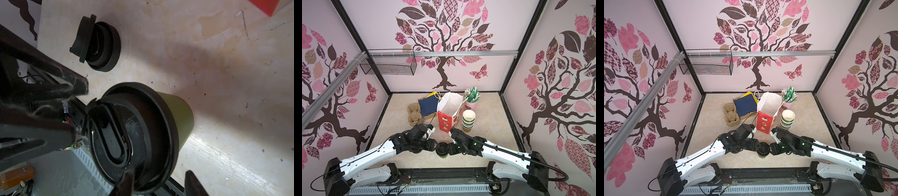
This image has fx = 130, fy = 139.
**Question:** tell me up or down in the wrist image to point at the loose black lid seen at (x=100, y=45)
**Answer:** up

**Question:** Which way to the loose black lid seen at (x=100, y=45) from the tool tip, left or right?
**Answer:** left

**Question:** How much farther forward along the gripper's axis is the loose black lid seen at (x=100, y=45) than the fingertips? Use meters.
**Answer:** 0.207

